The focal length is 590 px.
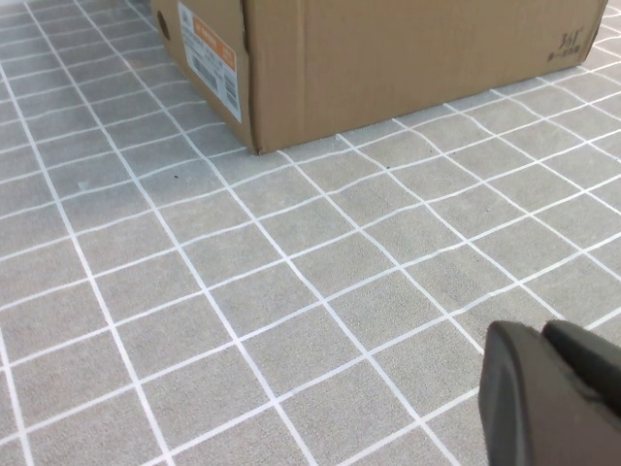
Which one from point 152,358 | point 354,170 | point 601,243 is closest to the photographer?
point 152,358

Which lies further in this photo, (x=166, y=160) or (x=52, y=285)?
(x=166, y=160)

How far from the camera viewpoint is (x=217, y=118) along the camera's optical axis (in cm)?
43.9

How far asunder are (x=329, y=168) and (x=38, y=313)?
196 mm

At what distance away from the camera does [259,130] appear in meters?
0.389

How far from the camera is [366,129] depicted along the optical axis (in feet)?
1.406

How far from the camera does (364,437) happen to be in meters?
0.241

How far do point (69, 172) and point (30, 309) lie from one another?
0.123m

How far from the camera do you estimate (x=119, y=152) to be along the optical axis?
40.4 cm

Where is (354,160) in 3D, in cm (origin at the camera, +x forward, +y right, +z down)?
(39.7, 3.2, -5.8)

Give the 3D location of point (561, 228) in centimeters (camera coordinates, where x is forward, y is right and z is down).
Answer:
(34.1, 14.6, -1.0)

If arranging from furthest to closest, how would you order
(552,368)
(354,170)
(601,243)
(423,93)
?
(423,93) > (354,170) > (601,243) > (552,368)

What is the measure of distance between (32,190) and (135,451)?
206 mm

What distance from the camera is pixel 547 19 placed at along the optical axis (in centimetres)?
45.3

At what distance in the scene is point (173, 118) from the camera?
440mm

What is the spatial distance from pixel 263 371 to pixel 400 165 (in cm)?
18.6

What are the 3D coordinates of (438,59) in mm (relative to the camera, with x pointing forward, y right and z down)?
(426, 94, -134)

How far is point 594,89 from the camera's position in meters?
0.473

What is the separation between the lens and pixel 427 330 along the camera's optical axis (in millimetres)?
282

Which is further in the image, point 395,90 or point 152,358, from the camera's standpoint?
point 395,90

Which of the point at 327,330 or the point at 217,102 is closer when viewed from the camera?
the point at 327,330

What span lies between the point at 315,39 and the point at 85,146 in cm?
17.5

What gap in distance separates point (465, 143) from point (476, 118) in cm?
3.8
